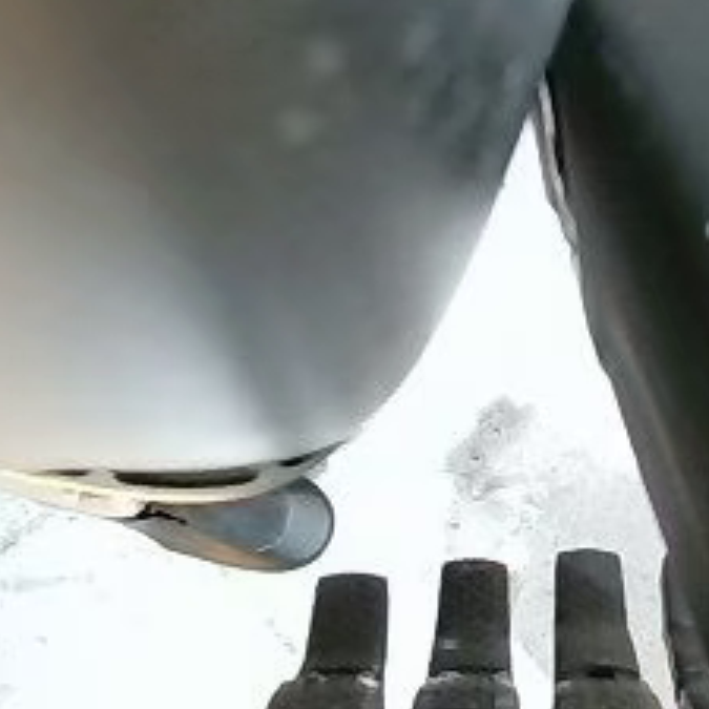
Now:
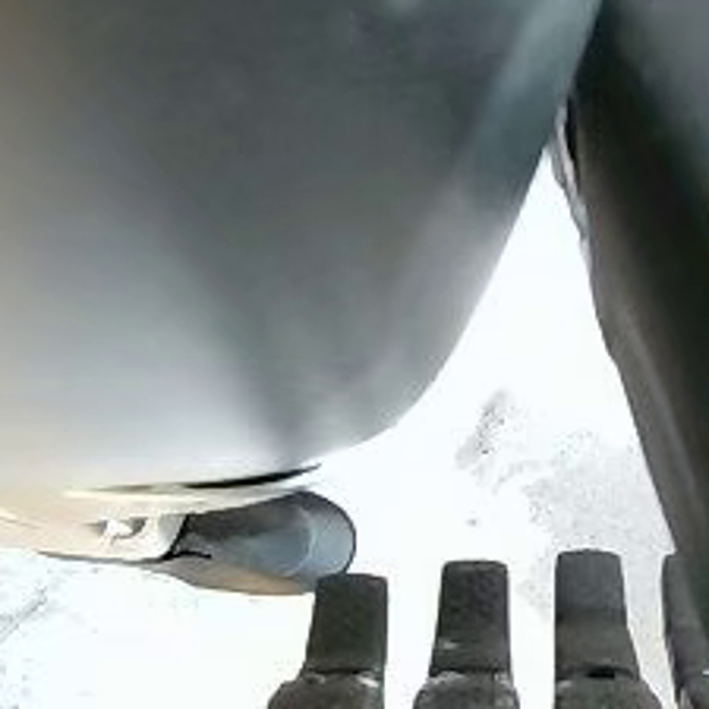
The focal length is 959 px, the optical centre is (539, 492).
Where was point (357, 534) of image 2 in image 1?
[335, 515]
